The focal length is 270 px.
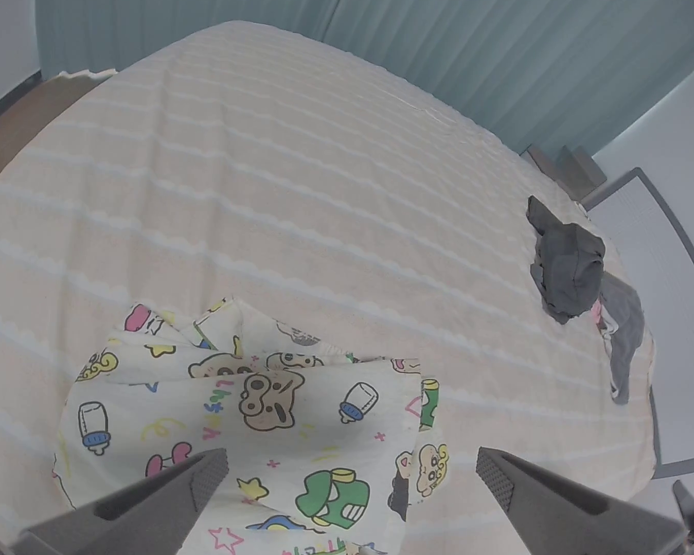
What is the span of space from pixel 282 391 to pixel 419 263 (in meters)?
0.285

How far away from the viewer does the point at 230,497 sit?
0.137 metres

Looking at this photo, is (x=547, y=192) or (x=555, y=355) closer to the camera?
(x=555, y=355)

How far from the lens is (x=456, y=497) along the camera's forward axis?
8.88 inches

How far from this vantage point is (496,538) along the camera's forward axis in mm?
209

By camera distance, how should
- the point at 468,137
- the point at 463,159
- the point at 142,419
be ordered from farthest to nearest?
the point at 468,137
the point at 463,159
the point at 142,419

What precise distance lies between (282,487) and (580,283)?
713 millimetres

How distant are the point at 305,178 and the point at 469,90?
131.8cm

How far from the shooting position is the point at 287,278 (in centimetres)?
29.0

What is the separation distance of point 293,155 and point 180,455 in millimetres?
414

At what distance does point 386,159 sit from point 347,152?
86mm

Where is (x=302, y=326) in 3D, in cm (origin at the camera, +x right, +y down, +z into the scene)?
(-4.6, 4.9, 26.7)

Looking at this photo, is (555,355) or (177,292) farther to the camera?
(555,355)

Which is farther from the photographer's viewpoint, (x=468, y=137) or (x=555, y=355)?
(x=468, y=137)

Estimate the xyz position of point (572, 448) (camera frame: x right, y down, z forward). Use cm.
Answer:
(42.9, 30.2, 33.8)

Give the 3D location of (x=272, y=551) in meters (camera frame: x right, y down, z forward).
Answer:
(-0.053, 0.183, 0.119)

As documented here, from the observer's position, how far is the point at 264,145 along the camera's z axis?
397mm

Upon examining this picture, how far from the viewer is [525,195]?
805 mm

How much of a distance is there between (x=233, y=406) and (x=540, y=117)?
188.6 cm

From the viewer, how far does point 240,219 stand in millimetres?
307

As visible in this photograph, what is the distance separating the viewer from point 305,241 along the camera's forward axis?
326 millimetres

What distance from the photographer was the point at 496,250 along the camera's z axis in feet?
1.693

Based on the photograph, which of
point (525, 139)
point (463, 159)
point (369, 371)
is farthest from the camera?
point (525, 139)
